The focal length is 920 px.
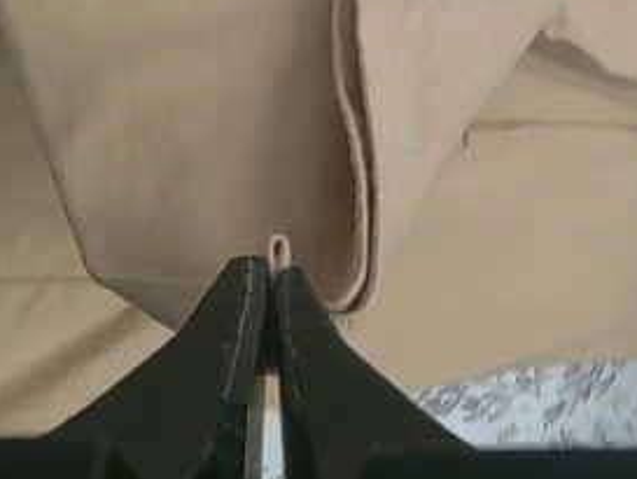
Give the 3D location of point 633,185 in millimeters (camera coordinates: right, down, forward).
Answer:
(148, -26, 437)

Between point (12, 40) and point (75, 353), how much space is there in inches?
4.23

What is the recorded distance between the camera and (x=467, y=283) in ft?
1.253

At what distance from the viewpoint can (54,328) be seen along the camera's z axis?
0.263 m

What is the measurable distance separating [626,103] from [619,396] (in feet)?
0.560

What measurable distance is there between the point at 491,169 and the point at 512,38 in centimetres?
7.2

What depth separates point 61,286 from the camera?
0.260 meters

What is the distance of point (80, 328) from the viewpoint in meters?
0.270

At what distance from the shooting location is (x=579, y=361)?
1.512 feet

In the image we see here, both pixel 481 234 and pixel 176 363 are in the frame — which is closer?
pixel 176 363

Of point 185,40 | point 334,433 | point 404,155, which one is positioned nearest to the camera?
point 334,433

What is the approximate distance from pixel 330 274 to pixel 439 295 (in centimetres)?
16.3

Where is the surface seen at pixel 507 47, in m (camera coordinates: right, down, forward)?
(0.062, -0.063, 0.302)

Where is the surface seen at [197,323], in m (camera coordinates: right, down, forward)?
(-0.015, 0.010, 0.111)

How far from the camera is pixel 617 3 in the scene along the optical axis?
0.371m

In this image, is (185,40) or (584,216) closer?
(185,40)

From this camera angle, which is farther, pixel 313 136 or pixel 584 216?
pixel 584 216

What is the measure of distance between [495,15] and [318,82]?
0.303ft

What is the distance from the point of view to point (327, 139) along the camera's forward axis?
22.8cm

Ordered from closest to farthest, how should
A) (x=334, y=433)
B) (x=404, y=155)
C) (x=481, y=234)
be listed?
1. (x=334, y=433)
2. (x=404, y=155)
3. (x=481, y=234)

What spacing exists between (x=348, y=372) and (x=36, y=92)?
0.129m

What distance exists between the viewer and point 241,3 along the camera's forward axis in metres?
0.229

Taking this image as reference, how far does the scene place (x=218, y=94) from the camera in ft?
0.726
